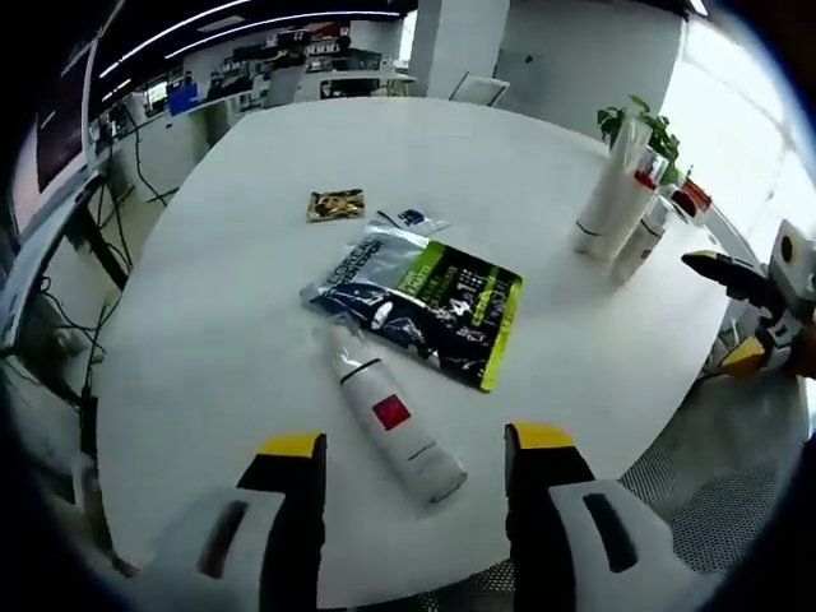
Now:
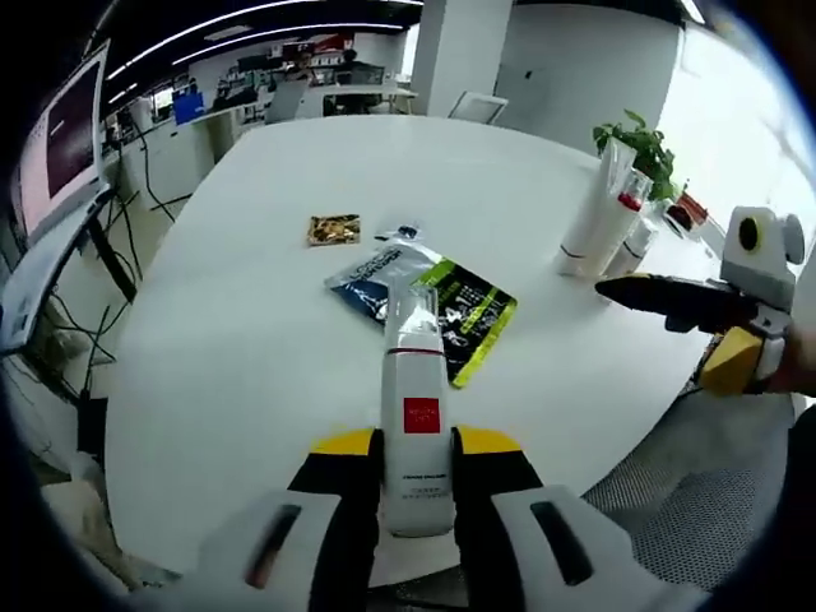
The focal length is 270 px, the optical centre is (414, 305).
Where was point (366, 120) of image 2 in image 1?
[365, 102]
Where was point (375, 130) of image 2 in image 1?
[374, 111]
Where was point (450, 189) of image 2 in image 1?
[456, 166]
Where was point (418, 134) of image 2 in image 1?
[420, 114]
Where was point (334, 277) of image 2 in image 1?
[336, 255]
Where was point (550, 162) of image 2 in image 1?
[554, 144]
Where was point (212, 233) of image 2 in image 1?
[206, 215]
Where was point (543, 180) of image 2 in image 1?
[549, 161]
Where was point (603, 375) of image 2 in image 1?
[623, 358]
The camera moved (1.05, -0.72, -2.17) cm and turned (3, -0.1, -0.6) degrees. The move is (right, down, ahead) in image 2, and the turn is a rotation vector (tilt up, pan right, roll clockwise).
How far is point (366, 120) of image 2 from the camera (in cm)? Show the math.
Match in image 1: (365, 102)
Lens distortion: too large to triangulate
Depth ≈ 76.4 cm
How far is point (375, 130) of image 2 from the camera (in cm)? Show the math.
Match in image 1: (374, 111)
Lens distortion: too large to triangulate
Depth ≈ 66.3 cm
